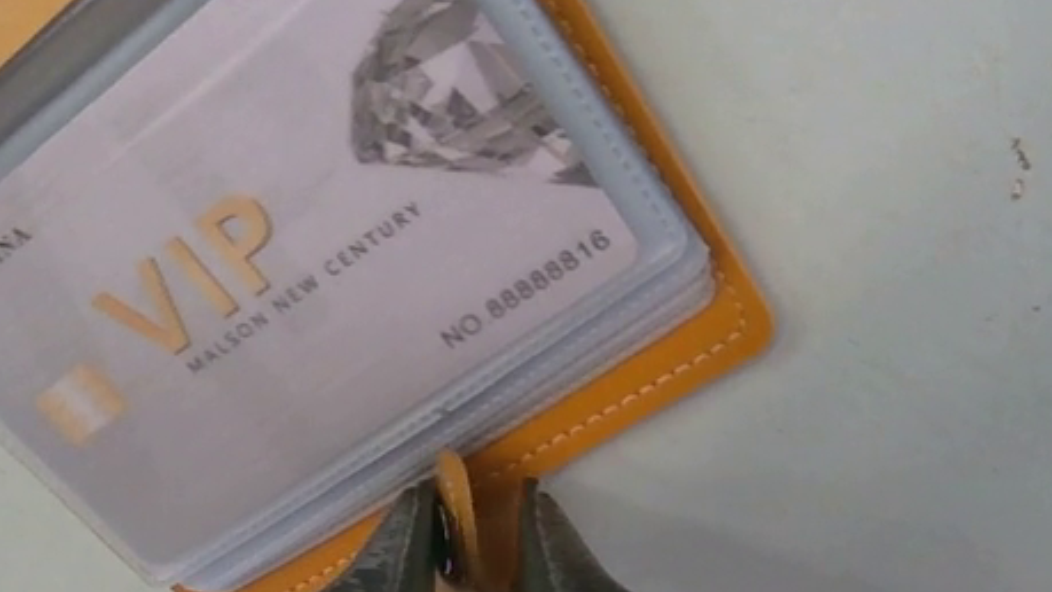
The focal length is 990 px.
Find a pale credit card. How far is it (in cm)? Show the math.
Location: (310, 219)
Endpoints: (124, 73), (389, 427)
Size in pixels = √((389 − 124)² + (427 − 73)²) = 442 px
Physical size ≈ 5.6 cm
Depth = focal length × physical size / size in pixels = 990 × 5.6 / 442 = 12.5 cm
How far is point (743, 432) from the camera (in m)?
0.15
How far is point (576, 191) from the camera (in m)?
0.12
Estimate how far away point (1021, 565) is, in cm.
15.9
